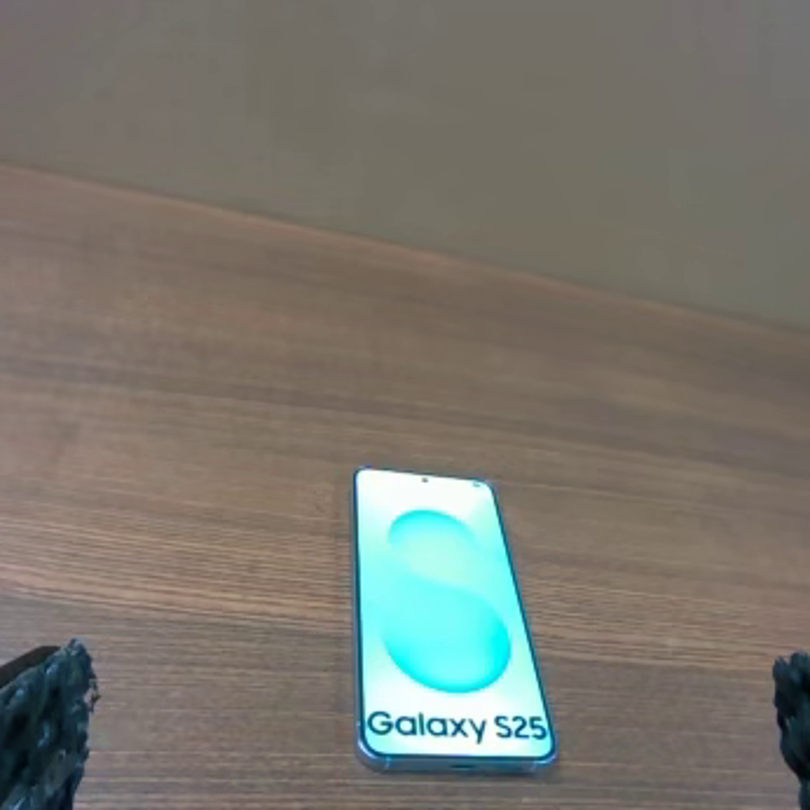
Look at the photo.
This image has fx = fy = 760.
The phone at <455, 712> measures 0.069 m across.
